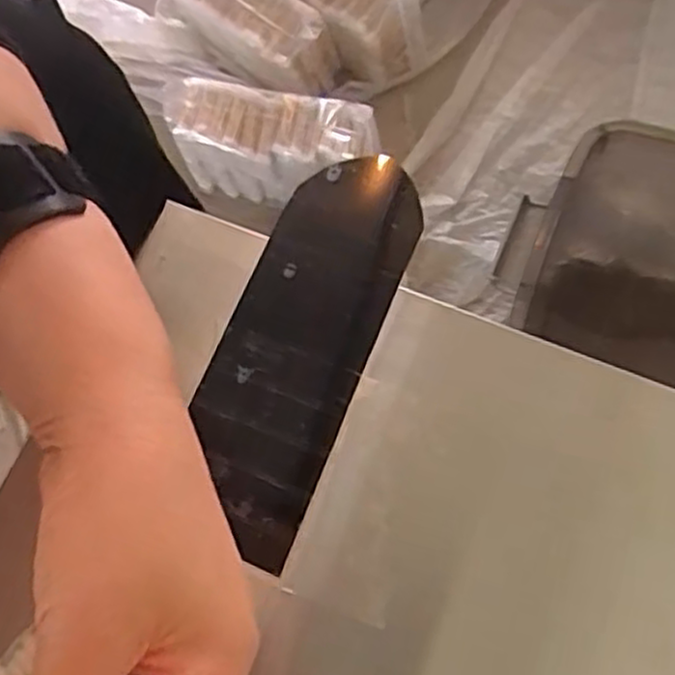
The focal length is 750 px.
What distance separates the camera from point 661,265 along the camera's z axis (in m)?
0.796

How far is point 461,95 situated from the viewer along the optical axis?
0.902 m

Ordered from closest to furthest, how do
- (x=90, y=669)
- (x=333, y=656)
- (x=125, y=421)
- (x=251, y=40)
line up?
1. (x=90, y=669)
2. (x=125, y=421)
3. (x=333, y=656)
4. (x=251, y=40)

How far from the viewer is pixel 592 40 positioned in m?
0.894

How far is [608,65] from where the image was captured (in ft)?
2.894

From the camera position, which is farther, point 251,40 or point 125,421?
point 251,40

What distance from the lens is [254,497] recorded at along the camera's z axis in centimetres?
29.0

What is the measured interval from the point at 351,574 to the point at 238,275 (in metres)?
0.133

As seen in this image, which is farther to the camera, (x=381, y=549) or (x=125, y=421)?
(x=381, y=549)

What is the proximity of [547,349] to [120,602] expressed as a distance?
0.191 m

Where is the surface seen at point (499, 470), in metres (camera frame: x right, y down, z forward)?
(0.061, 0.051, 0.287)

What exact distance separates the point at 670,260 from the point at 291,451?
2.049ft

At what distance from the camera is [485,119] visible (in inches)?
34.78

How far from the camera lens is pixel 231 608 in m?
0.214

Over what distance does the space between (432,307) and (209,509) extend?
0.136 meters

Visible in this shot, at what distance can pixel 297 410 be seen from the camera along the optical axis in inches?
11.86

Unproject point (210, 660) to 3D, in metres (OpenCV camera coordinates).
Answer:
(-0.036, 0.090, 0.205)

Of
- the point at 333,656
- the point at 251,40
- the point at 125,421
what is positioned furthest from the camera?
the point at 251,40

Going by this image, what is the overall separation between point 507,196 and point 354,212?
1.811 feet

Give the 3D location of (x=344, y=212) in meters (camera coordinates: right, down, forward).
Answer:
(0.002, -0.054, 0.333)

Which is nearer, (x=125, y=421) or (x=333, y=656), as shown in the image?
(x=125, y=421)

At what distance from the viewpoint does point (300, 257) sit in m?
0.326

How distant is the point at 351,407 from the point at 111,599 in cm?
13.0
